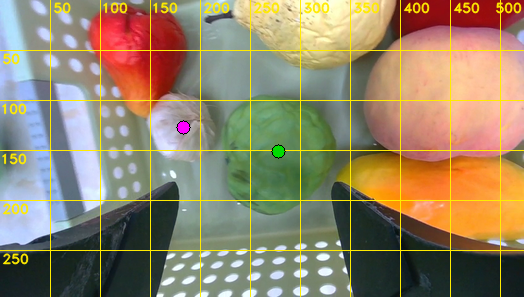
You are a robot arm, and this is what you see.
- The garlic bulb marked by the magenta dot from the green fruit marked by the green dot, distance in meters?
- about 0.068 metres
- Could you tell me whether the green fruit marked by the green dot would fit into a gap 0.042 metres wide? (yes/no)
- no
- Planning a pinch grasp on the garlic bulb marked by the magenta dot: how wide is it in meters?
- about 0.043 metres
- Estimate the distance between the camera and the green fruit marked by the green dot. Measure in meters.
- about 0.160 metres
